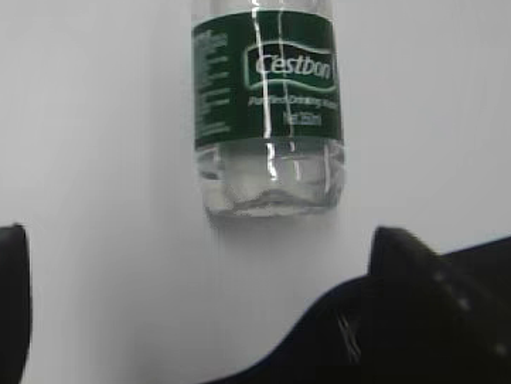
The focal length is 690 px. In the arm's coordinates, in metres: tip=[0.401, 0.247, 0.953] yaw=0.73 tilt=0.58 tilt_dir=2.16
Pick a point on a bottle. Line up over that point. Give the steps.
Bottle: pixel (269, 131)
Where the gripper would land: (145, 249)
Error right in the image ≈ 0.044 m
Error up in the image ≈ 0.046 m
Image right, in the arm's axes = (cos(yaw), sin(yaw)) = (cos(0.73), sin(0.73)) = (0.745, 0.667)
Image up, in the arm's axes = (-sin(yaw), cos(yaw)) = (-0.667, 0.745)
Move = error right × image right + error up × image up = 0.044 × (0.745, 0.667) + 0.046 × (-0.667, 0.745) = (0.002, 0.064) m
Target = tip + move = (0.401, 0.247) + (0.002, 0.064) = (0.403, 0.311) m
Length of the move = √(0.002² + 0.064²) = 0.064 m
Lined up before moving (within 0.02 m)? 0.064 ≥ 0.02, so no
